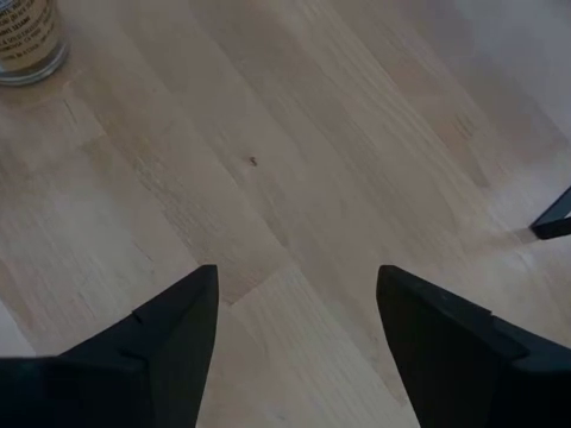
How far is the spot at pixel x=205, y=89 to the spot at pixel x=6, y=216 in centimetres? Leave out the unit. 12.7
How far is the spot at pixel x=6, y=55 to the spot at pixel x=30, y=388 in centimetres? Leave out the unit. 20.5
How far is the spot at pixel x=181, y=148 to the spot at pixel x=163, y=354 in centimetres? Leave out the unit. 17.1
